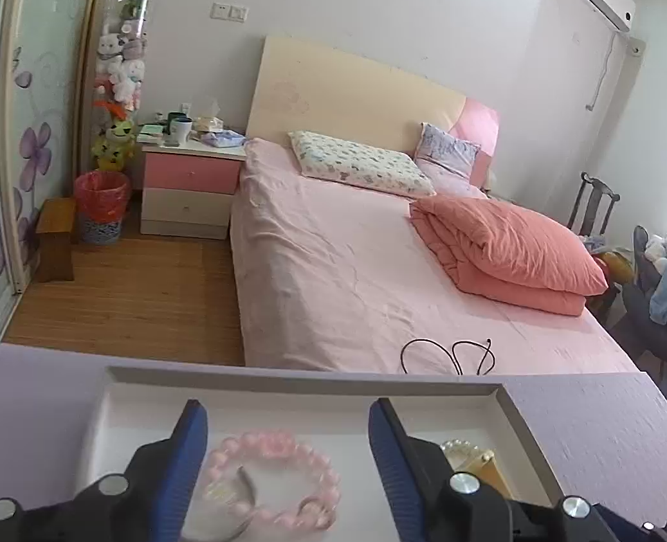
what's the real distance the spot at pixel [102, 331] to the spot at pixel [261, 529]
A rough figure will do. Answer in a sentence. The segment joining the spot at pixel [102, 331] and the spot at pixel [261, 529] has a length of 1.26 m.
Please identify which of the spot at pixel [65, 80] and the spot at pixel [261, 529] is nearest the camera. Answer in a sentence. Depth-wise, of the spot at pixel [65, 80] and the spot at pixel [261, 529], the nearer is the spot at pixel [261, 529].
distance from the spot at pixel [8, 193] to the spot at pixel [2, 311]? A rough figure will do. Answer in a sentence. Measured point to point, the spot at pixel [8, 193] and the spot at pixel [2, 311] are 0.42 m apart.
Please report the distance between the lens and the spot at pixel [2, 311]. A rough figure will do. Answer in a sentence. Relative to the camera, the spot at pixel [2, 311] sits at a depth of 1.03 m.
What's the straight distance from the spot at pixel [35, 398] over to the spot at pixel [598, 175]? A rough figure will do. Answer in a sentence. The spot at pixel [35, 398] and the spot at pixel [598, 175] sit about 3.45 m from each other.
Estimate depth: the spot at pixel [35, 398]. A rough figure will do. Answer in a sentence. The distance between the lens and the spot at pixel [35, 398] is 0.20 m.
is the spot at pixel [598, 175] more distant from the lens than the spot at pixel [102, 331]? Yes
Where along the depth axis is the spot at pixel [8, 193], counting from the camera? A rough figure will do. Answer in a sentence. The estimated depth of the spot at pixel [8, 193] from the camera is 0.98 m.
